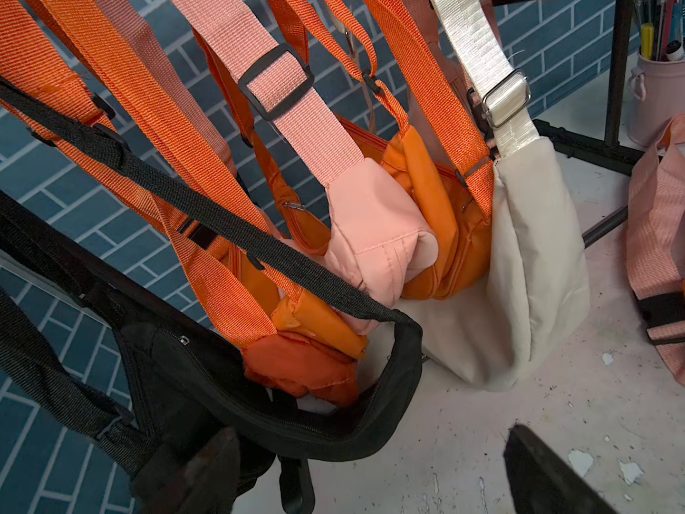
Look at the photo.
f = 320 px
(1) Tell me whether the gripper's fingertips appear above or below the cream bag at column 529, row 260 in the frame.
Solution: below
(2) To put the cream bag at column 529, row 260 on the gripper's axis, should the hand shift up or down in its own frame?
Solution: down
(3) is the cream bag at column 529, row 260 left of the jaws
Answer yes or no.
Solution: no
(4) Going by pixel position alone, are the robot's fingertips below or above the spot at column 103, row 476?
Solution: above
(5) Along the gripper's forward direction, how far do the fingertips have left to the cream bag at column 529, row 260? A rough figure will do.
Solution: approximately 16 centimeters
